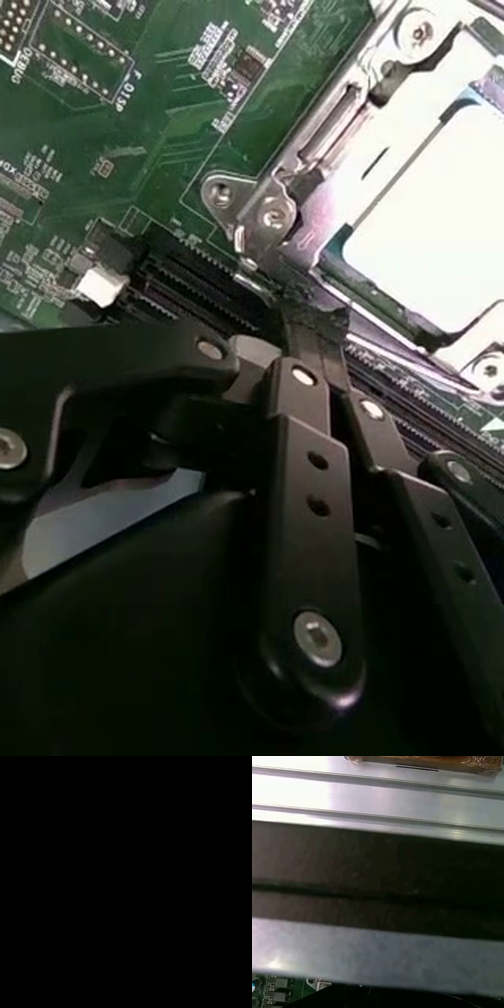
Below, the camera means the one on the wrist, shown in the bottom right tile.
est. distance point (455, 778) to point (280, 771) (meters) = 0.179
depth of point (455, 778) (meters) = 0.213
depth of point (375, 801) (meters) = 0.210
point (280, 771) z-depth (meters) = 0.211
